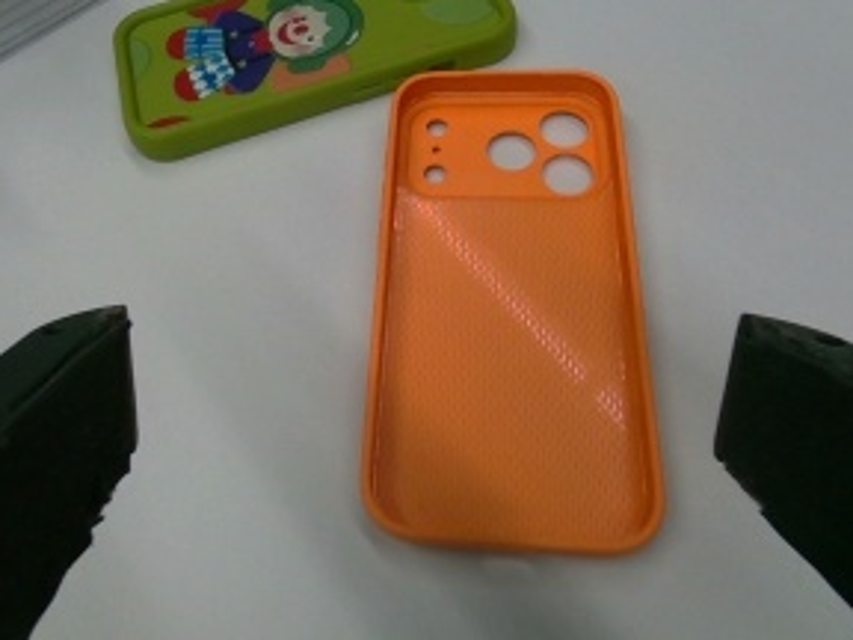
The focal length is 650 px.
**the orange case how wide
(in inches) Just the number.**
3.0

**what depth is the orange case at
(in inches) Just the number.**
7.6

